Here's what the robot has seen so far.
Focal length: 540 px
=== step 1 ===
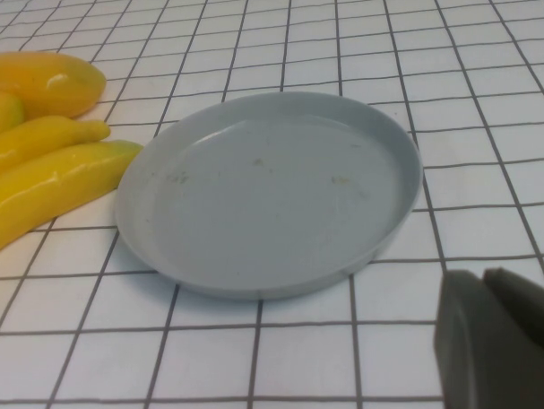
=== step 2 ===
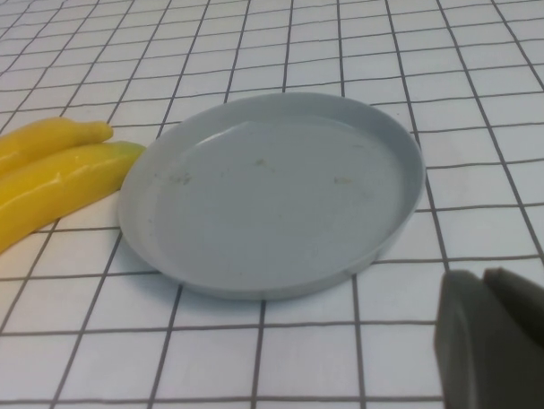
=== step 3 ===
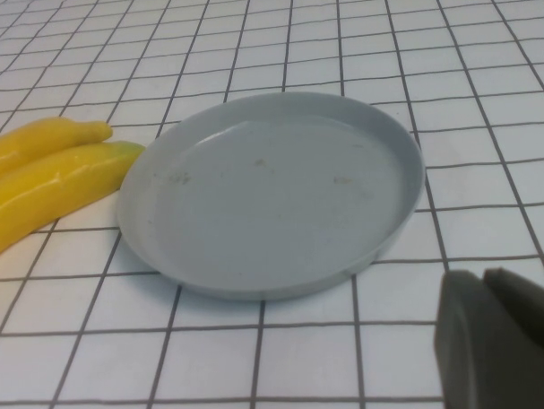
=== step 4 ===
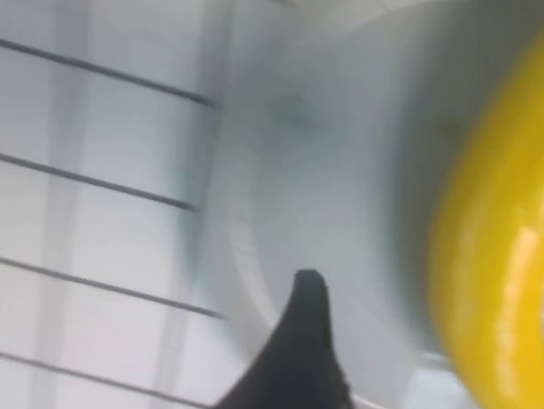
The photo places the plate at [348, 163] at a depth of 0.21 m.
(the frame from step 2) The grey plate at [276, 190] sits 0.34 m from the camera.
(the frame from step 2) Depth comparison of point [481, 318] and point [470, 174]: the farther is point [470, 174].
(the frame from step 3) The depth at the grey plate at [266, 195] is 0.34 m.
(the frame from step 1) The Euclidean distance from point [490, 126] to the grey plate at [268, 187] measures 0.16 m.
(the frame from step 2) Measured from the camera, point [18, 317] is 0.30 m away.
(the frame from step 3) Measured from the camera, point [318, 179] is 0.35 m away.
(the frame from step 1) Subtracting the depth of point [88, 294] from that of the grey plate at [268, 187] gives 0.05 m.
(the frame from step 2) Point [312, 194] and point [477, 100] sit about 0.15 m from each other.
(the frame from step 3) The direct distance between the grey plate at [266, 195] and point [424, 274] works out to 0.11 m.
